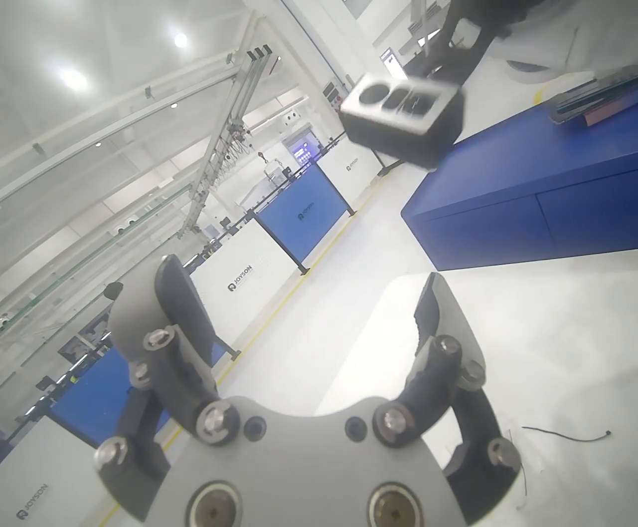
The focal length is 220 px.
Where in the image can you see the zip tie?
(563, 436)

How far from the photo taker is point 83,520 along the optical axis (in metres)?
1.926

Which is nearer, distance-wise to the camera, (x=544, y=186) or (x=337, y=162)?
(x=544, y=186)

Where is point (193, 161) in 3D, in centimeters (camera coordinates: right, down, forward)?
(-228.0, -199.7, 446.8)

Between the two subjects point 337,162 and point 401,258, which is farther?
point 337,162

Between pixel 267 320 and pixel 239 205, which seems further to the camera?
pixel 239 205

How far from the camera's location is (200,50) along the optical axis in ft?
10.625

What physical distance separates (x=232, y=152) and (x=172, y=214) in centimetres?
171.5

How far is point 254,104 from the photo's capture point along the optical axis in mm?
4384

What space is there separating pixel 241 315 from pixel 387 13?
497.8 centimetres

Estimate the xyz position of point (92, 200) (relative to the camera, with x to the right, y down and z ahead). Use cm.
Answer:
(-334.1, -95.4, 347.1)

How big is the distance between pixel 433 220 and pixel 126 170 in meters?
4.883

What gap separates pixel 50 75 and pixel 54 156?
2.932ft

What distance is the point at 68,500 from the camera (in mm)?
1905

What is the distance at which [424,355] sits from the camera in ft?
0.247

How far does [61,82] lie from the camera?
2447 mm

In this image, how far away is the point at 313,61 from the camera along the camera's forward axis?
3.232 m

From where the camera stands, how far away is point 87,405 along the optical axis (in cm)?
190.0
